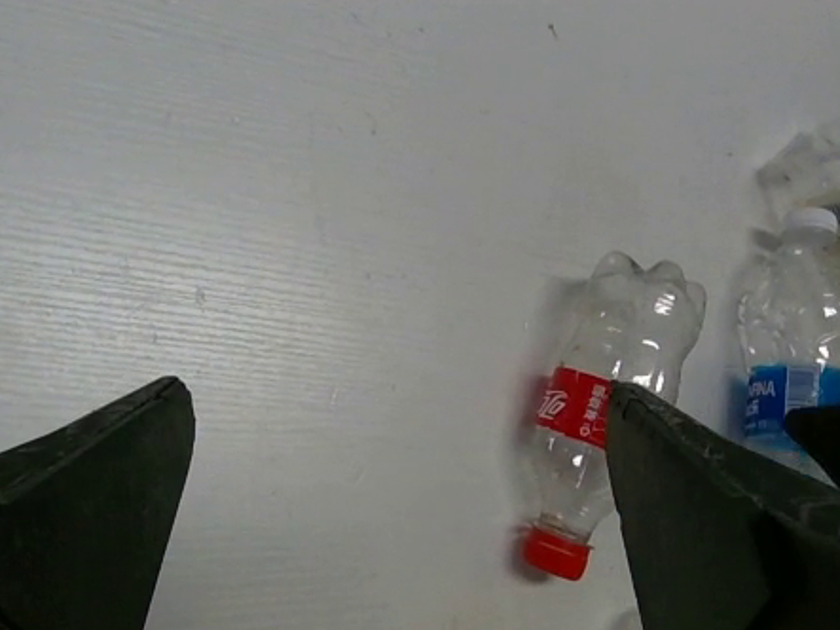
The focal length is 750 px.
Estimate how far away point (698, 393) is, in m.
0.439
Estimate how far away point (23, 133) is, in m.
0.295
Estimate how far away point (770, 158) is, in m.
0.504
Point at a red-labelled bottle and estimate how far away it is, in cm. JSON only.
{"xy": [639, 315], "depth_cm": 35.4}
